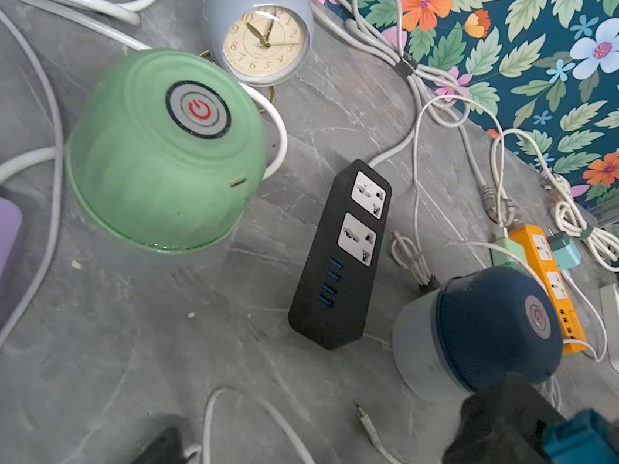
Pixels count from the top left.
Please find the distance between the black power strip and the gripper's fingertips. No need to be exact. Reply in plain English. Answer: The separation between the fingertips and the black power strip measures 8 in.
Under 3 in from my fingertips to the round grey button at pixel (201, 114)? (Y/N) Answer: N
